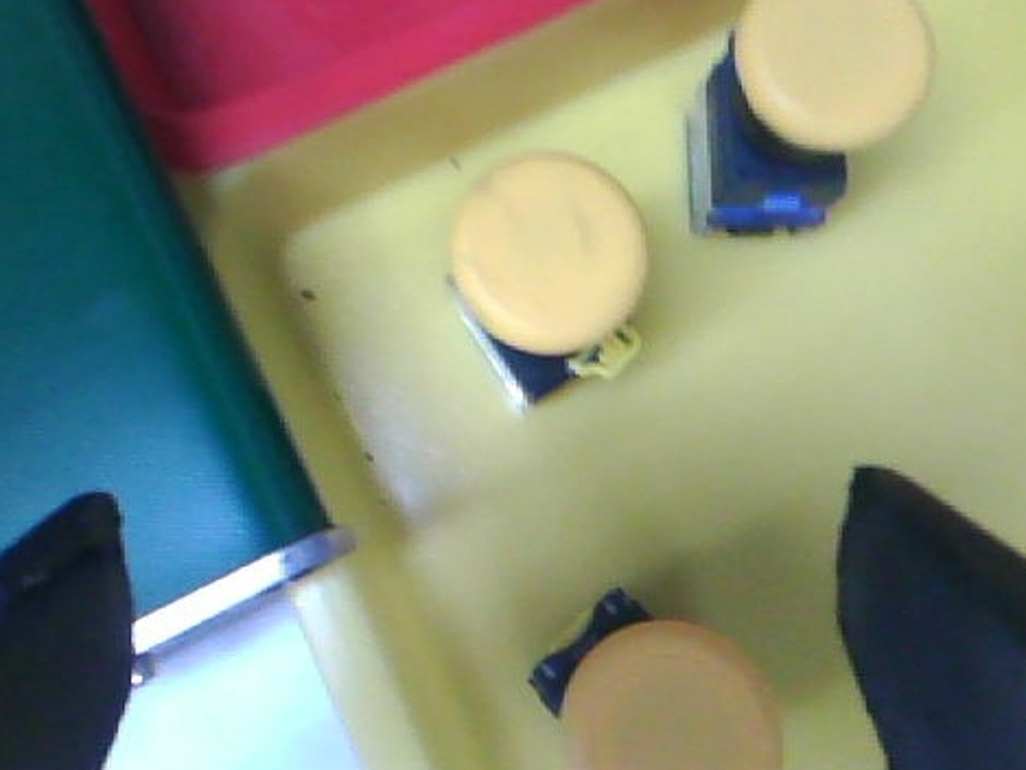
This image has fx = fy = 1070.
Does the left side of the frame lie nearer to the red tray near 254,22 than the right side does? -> yes
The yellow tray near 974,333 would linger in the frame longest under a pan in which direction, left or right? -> right
